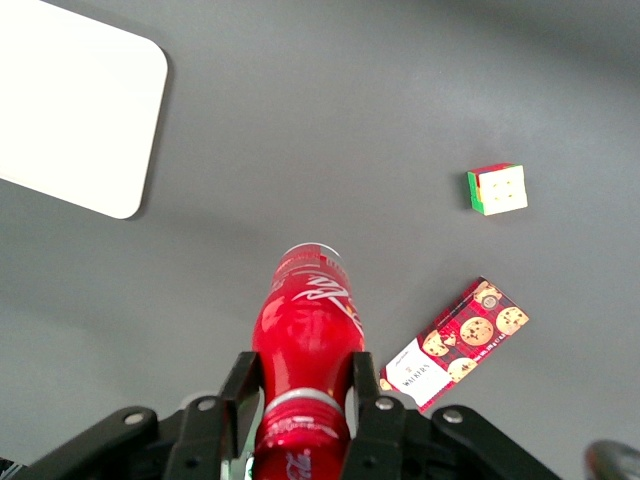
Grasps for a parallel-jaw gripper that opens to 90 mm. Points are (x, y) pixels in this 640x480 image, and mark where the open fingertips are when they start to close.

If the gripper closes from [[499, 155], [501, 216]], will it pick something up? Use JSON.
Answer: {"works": true}

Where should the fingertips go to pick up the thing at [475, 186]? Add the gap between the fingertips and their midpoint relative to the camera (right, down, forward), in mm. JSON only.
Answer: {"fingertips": [[487, 158], [496, 216]], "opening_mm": 82, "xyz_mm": [233, -73, 534]}

